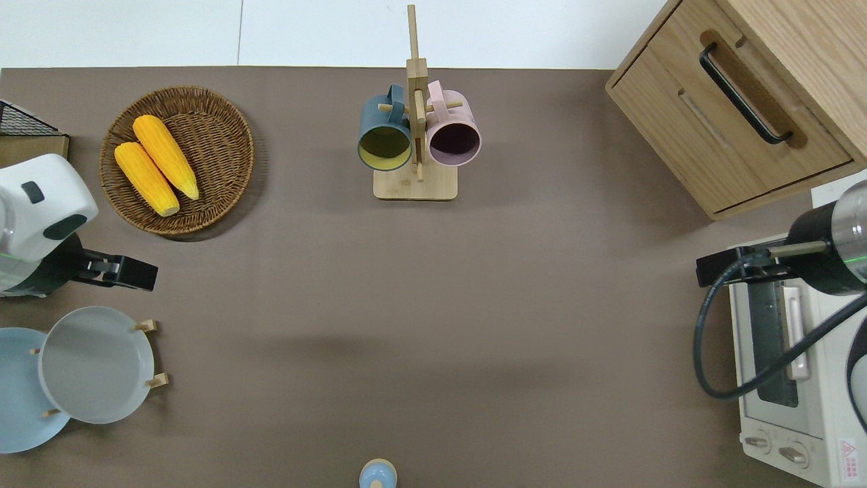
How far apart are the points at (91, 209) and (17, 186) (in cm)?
5.4
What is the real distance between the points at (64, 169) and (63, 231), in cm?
5.4
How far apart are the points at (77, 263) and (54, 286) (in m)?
0.028
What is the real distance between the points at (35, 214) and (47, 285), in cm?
9.1
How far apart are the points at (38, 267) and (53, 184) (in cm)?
7.9
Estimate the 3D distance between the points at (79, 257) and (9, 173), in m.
0.099
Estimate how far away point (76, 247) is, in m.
0.452
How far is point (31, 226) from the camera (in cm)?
37.8
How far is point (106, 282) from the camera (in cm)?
50.1
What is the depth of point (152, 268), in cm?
51.9
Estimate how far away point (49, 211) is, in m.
0.385
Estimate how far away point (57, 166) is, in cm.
40.2
